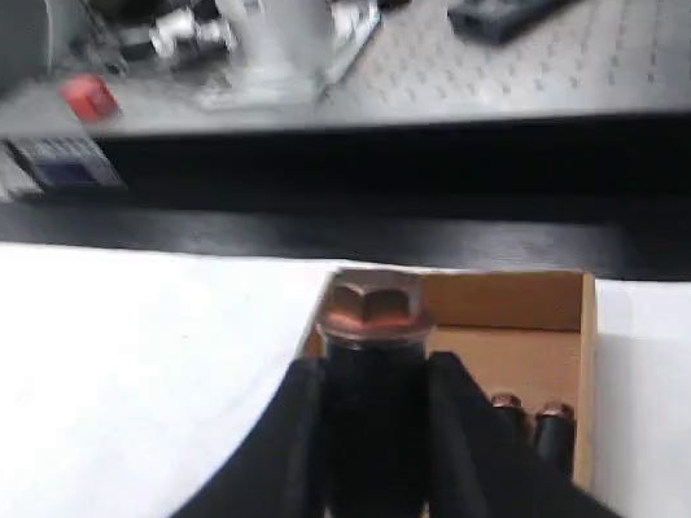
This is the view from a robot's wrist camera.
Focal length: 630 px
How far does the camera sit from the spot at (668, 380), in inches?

13.0 in

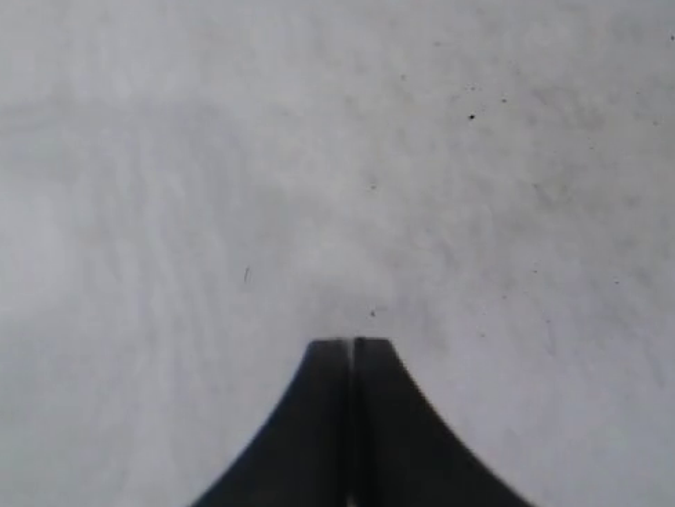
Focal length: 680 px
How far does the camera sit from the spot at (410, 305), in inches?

11.0 in

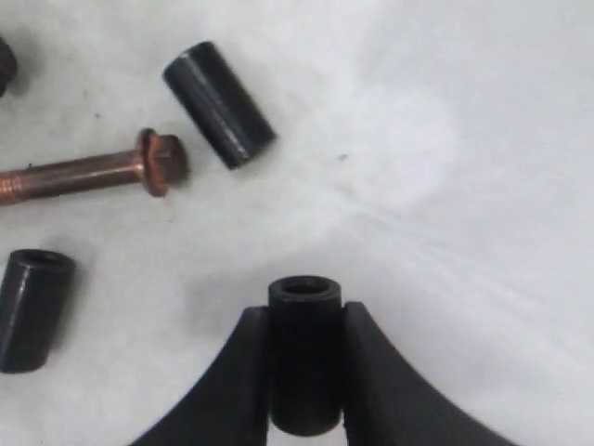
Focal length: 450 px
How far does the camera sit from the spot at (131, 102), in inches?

6.1 in

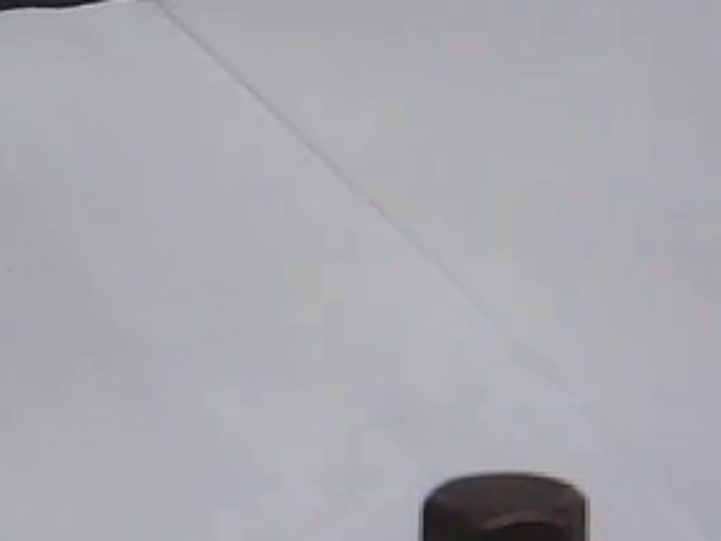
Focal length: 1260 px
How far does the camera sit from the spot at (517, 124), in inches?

25.9 in

